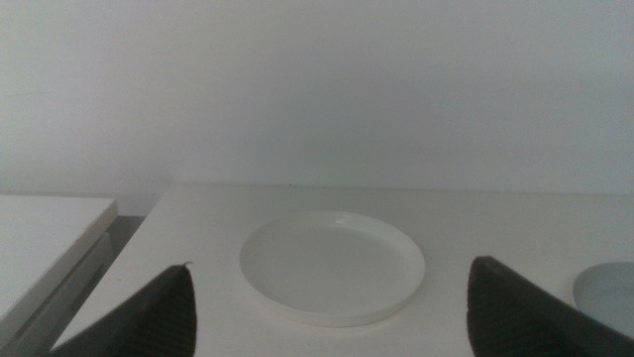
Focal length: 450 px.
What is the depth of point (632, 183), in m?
0.661
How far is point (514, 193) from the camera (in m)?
0.662
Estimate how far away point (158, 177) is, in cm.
65.6
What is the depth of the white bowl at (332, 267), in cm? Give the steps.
Actual size ≈ 18.7 cm
Edge pixels: (241, 269), (424, 269)
Size in the image = 424 - 241 = 183 px
Distance = focal length · actual size / size in the image = 450 · 18.7 / 183 = 46.0 cm
